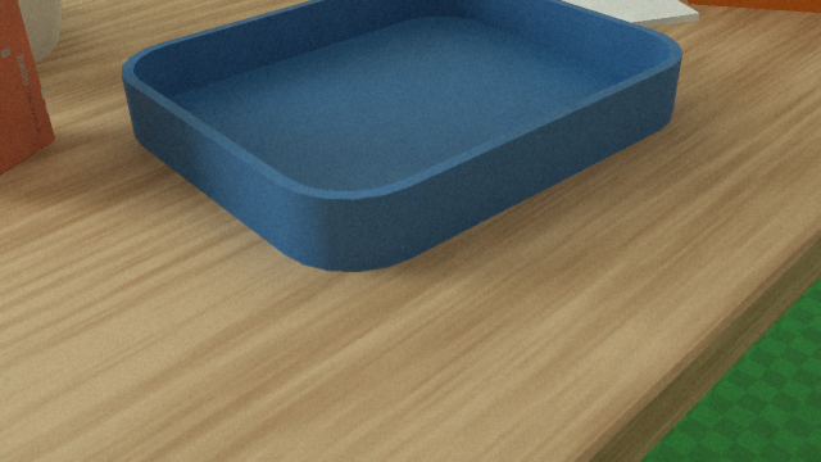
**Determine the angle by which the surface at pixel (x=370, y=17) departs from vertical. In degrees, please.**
0 deg

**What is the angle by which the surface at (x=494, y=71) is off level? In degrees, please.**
0 deg

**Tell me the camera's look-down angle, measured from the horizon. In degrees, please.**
34 deg

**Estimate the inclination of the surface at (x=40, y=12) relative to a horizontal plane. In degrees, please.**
77 deg

